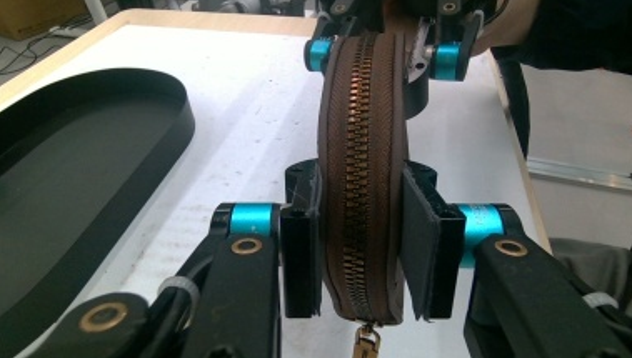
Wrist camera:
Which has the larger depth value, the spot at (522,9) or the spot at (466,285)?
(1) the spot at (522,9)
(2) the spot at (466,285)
1
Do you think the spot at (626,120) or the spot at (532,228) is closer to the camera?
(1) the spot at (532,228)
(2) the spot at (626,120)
1
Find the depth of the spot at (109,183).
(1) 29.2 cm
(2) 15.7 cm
1
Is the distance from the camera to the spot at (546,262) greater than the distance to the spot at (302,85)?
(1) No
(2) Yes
1
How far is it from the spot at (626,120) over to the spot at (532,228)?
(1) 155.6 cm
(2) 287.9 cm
1
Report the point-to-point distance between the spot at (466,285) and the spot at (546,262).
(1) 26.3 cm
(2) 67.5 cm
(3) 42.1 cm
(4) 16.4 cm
4
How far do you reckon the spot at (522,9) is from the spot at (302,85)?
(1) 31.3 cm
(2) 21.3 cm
2
